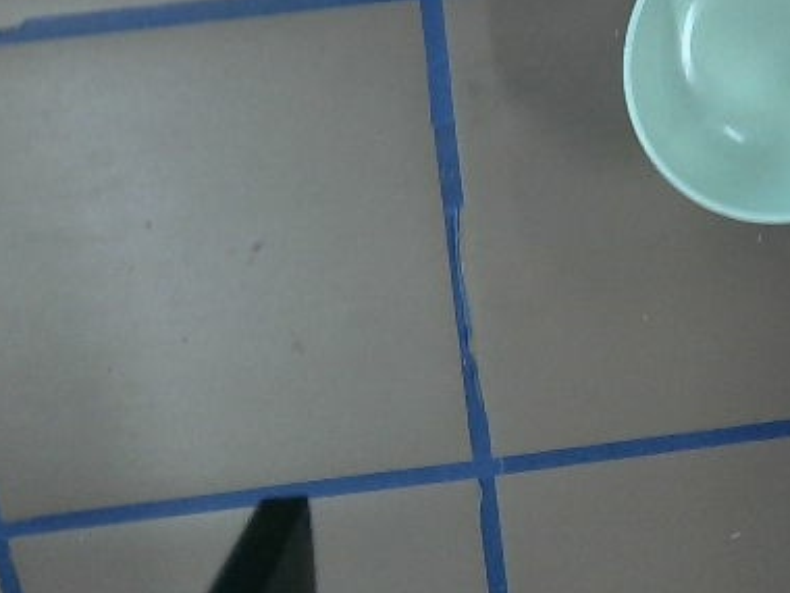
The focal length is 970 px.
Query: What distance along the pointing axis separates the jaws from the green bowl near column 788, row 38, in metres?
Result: Around 0.293 metres forward.
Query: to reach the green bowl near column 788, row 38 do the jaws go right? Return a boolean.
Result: true
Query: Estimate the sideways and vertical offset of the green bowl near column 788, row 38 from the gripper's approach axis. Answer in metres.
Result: Go 0.106 metres right and 0.082 metres up.
